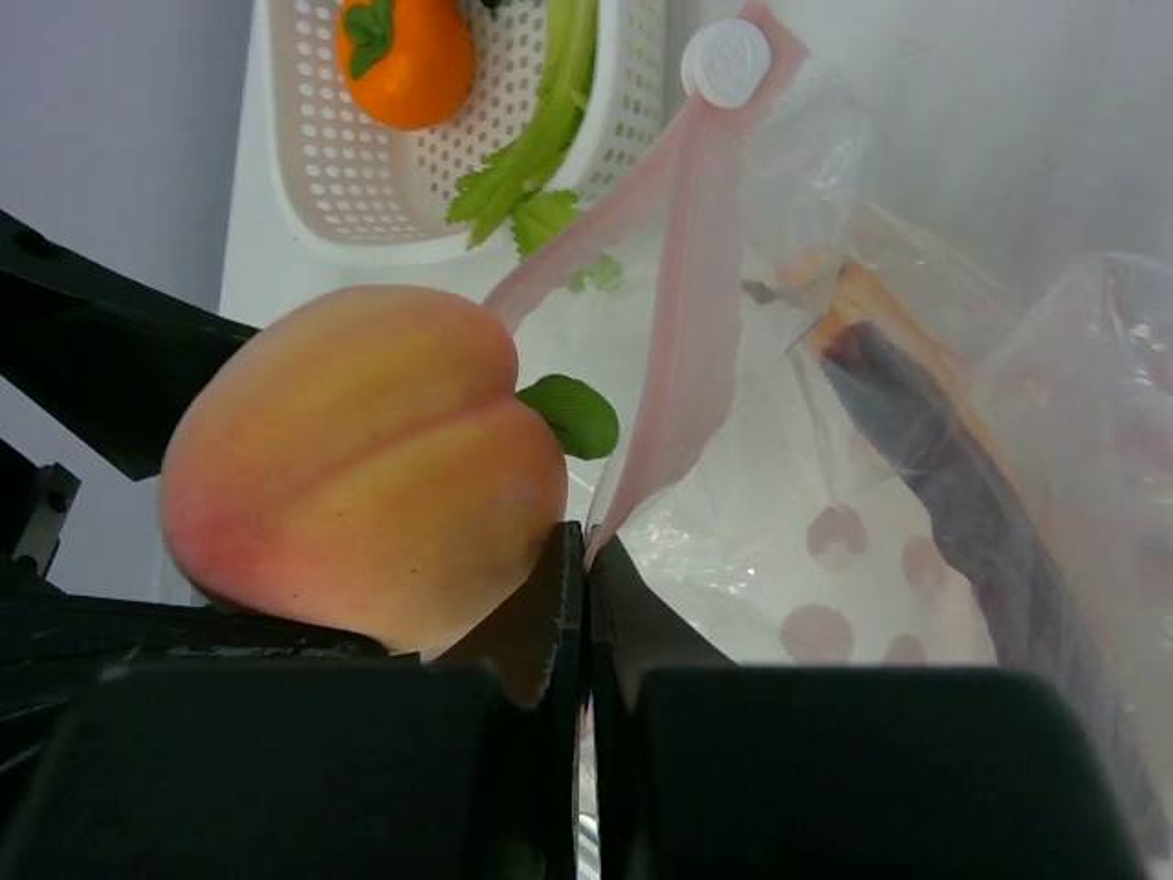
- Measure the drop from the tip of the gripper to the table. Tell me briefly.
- The drop is 209 mm.
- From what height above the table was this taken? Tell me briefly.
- The camera is at 331 mm.
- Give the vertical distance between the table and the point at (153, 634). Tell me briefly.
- Its height is 276 mm.
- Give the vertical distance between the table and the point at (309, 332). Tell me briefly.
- Its height is 246 mm.
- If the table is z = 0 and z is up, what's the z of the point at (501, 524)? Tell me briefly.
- Its height is 227 mm.
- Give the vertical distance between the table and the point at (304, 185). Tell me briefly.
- Its height is 69 mm.
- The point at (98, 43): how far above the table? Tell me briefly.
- Its height is 90 mm.
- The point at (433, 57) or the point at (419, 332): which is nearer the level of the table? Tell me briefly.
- It's the point at (433, 57).
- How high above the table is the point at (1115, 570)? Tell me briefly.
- Its height is 0 mm.
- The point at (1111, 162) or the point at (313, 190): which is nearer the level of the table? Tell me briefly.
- It's the point at (1111, 162).
